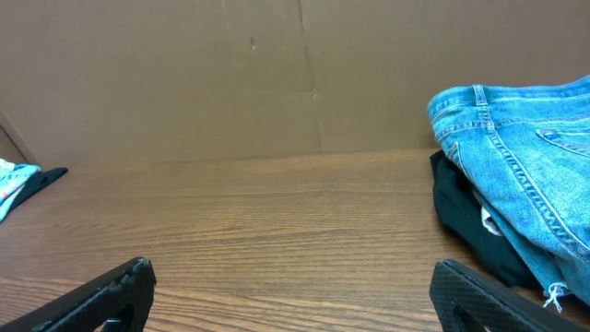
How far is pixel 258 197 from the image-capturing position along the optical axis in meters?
0.52

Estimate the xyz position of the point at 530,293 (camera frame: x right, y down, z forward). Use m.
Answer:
(0.223, 0.121, 0.278)

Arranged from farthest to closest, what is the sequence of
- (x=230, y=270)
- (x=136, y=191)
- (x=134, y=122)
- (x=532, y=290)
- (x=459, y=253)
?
(x=134, y=122) → (x=136, y=191) → (x=230, y=270) → (x=459, y=253) → (x=532, y=290)

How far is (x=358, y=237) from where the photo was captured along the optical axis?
1.265 ft

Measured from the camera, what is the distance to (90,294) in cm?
6.8

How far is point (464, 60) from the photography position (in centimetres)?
50.9

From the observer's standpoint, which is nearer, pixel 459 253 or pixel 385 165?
pixel 459 253

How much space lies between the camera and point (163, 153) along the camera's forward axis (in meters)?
0.73

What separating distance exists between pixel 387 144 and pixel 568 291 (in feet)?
1.29

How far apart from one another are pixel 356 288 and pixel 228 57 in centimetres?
47.7

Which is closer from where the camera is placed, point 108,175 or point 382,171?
point 382,171

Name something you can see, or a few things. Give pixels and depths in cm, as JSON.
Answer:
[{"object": "brown cardboard wall", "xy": [231, 74], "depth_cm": 60.1}]

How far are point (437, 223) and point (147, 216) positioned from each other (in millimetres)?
460

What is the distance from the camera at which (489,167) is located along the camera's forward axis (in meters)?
0.33

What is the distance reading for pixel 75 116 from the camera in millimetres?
734

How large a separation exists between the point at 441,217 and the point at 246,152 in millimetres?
439

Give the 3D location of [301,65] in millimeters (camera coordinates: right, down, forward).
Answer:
(18, -187, 566)

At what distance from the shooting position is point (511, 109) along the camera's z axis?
0.38 metres
